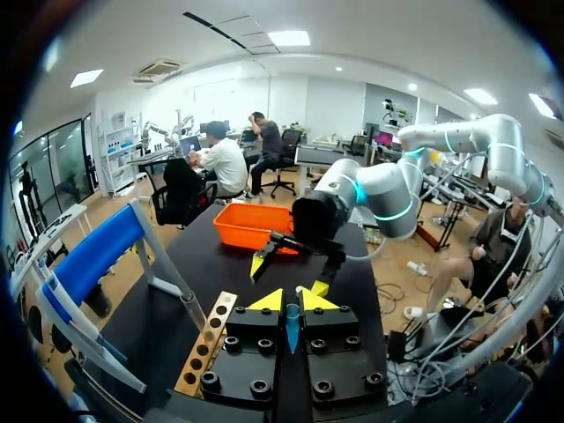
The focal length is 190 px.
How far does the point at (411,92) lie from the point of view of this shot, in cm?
334.1 cm
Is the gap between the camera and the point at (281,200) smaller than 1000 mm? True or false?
False
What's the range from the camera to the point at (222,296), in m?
0.334 m
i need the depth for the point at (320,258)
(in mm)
576 mm
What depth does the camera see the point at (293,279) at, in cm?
49.7 cm
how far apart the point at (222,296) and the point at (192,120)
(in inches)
139.6 in
